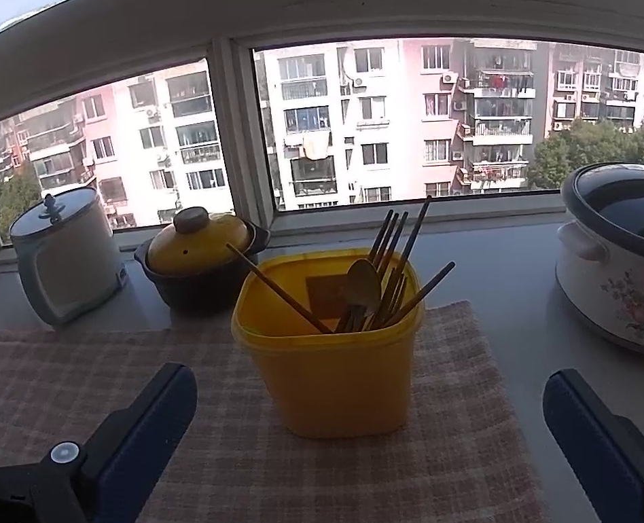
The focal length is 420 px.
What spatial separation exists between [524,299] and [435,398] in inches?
7.86

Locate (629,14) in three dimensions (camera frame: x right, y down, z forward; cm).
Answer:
(47.3, -39.0, 43.8)

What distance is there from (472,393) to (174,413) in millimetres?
350

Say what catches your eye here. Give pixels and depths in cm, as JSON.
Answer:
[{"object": "spoon", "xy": [364, 282], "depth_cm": 34.4}, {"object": "yellow bin", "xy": [330, 356], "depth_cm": 28.9}]

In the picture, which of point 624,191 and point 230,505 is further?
point 624,191

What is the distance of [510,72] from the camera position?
0.58 meters

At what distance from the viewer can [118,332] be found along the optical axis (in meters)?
0.53

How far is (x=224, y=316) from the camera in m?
0.54

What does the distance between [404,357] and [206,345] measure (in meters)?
0.28

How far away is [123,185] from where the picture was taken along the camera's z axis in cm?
70.5

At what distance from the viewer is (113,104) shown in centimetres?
62.1

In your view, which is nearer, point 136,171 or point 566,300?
point 566,300

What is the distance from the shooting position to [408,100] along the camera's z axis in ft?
2.01

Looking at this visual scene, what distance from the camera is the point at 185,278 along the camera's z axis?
49.1cm

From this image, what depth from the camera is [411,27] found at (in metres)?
0.51

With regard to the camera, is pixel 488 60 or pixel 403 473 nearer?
pixel 403 473

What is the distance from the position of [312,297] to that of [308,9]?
14.84 inches

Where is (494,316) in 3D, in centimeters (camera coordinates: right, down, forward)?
(20.6, 6.9, 47.3)
